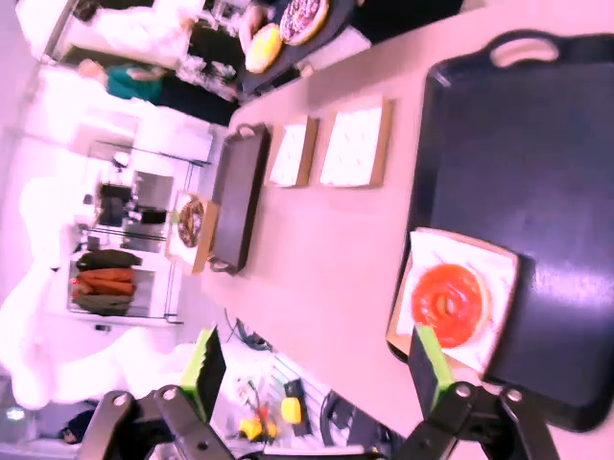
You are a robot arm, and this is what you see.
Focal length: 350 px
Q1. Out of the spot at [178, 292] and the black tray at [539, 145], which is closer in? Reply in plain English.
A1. Going with the black tray at [539, 145].

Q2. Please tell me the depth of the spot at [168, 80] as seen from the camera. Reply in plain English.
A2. 2.31 m from the camera.

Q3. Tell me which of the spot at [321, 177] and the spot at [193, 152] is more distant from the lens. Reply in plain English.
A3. The spot at [193, 152] is the farther one.

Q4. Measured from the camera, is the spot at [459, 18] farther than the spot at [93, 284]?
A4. no

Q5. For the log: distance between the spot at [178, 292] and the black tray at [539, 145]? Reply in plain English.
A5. I'd say 4.19 m.

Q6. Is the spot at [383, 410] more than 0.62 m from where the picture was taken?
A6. no

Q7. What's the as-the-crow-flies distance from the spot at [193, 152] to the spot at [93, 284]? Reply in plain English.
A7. Around 1.92 m, point to point.

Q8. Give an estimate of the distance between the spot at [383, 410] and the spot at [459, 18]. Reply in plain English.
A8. I'd say 0.57 m.

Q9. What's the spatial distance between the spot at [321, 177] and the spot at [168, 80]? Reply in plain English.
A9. Straight line: 2.31 m.

